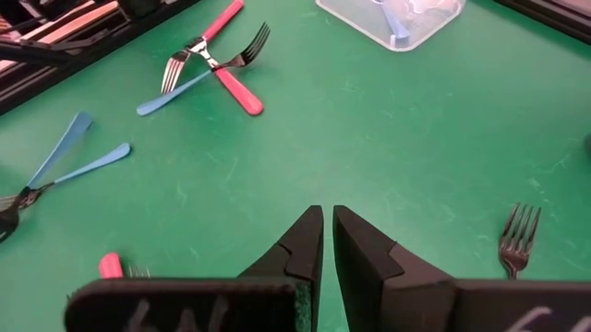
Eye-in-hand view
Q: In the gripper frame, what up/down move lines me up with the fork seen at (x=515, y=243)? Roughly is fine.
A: down: 9 cm
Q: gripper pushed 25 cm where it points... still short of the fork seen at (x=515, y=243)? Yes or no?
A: no
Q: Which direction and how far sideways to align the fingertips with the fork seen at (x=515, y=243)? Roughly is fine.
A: right: 17 cm
